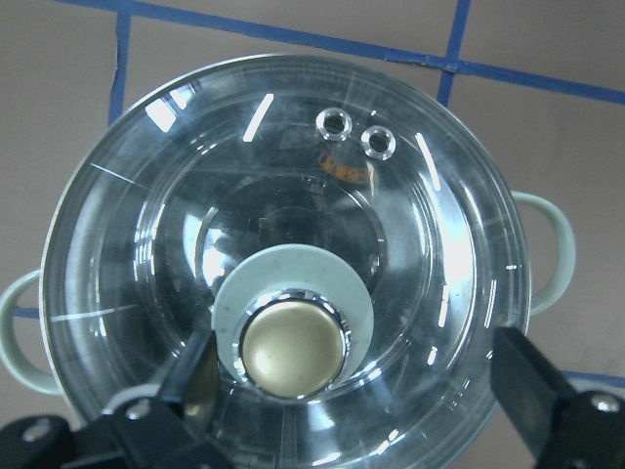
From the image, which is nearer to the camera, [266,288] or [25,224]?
[266,288]

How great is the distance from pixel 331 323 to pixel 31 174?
0.288 m

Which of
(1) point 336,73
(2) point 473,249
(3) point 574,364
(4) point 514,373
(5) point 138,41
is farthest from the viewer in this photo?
(3) point 574,364

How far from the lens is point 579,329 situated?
0.384 metres

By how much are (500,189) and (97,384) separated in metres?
0.222

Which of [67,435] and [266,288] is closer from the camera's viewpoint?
[67,435]

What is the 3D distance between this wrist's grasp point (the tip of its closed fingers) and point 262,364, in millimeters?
36

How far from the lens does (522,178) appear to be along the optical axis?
359 mm

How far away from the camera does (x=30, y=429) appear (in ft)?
0.300

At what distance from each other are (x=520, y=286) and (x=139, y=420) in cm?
19.5

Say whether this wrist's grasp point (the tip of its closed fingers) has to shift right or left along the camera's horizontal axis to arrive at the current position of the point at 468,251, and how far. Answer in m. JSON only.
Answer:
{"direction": "right", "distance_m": 0.067}

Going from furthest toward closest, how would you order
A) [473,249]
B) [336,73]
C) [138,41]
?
[138,41], [473,249], [336,73]

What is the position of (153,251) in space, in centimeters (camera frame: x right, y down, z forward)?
(-10.2, 1.1, 27.9)

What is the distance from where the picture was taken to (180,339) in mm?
305

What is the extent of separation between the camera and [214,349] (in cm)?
14.0

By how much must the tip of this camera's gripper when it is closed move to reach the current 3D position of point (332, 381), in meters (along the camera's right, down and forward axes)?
(-0.007, 0.017, 0.012)

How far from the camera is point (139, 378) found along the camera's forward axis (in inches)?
10.00

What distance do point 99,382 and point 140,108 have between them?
138mm

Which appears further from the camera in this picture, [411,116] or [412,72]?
[412,72]

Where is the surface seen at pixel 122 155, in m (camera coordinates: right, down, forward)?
(-0.094, -0.037, 0.217)

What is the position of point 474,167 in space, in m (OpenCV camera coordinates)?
(0.074, -0.031, 0.219)

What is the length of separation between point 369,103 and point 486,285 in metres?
0.113

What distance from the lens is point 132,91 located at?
1.092 feet

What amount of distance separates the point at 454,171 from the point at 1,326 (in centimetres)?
24.1

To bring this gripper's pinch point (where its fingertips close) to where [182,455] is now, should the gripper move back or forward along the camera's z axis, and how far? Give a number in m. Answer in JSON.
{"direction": "back", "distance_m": 0.081}

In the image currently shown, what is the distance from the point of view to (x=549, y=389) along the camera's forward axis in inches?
4.25

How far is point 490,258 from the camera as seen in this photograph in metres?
0.237
